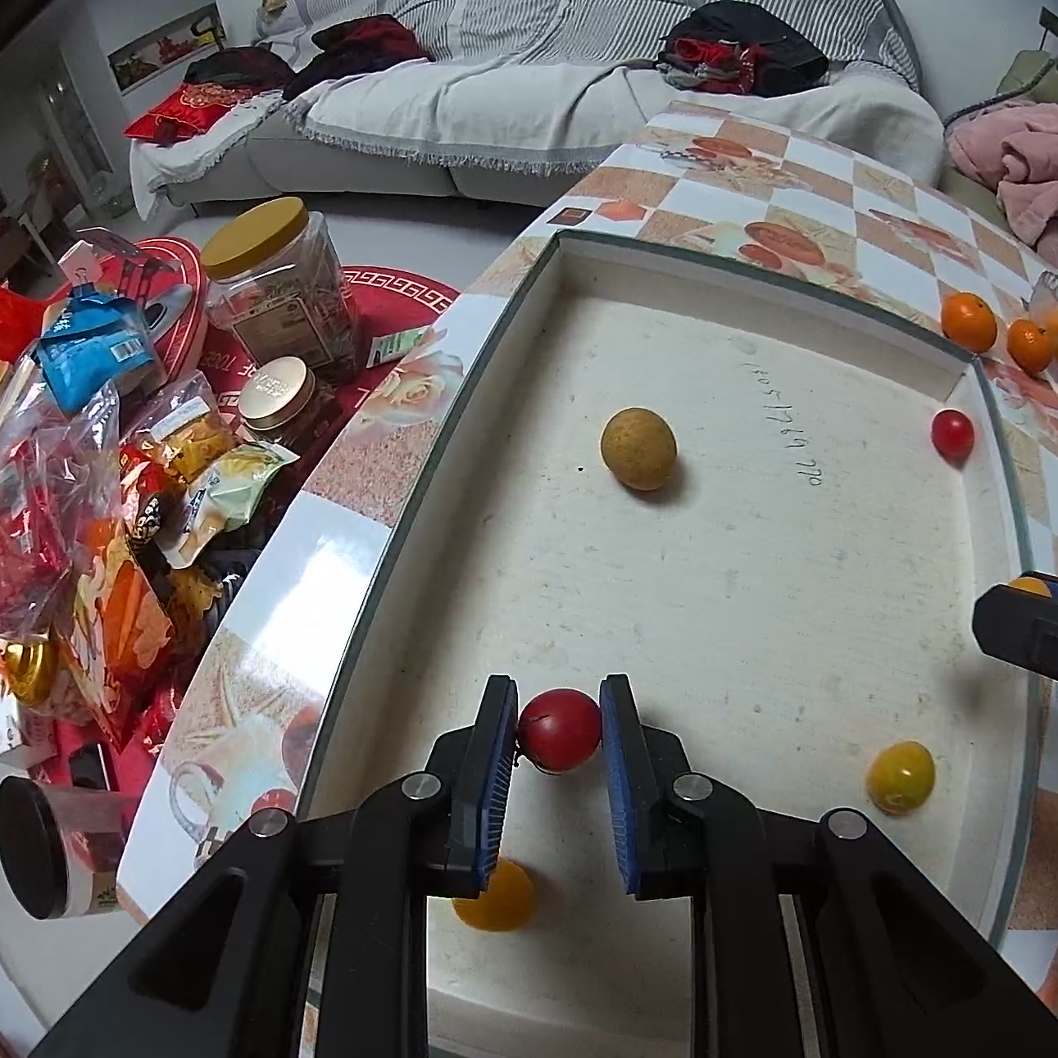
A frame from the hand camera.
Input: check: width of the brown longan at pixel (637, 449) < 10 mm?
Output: No
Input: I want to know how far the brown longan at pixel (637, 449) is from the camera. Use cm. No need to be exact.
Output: It's 15 cm away.
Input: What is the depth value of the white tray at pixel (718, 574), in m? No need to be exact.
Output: Estimated at 0.16 m.
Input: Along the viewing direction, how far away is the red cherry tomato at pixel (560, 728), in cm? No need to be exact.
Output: Looks like 11 cm.
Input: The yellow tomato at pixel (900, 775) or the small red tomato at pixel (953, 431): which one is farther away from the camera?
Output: The small red tomato is farther.
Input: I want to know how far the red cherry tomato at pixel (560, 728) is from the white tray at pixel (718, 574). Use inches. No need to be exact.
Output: Best guess: 3 in.
